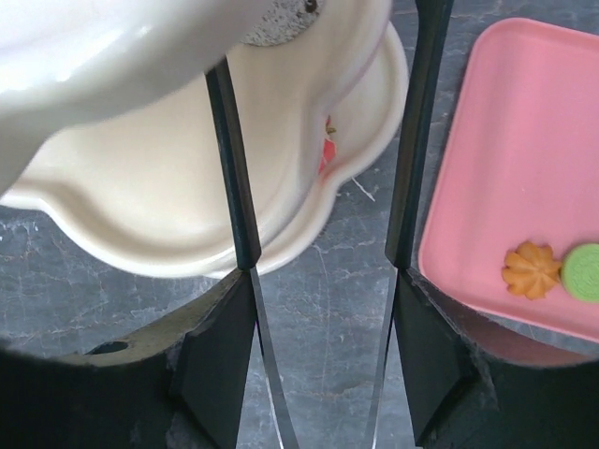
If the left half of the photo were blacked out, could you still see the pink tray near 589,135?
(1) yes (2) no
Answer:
(1)
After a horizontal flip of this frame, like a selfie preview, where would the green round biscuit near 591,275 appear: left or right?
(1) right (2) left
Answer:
(2)
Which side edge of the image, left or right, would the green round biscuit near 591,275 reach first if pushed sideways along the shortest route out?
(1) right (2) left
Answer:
(1)
